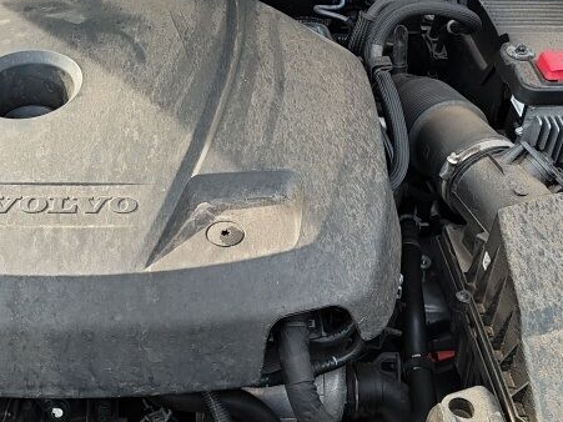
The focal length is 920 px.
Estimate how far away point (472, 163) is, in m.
0.974
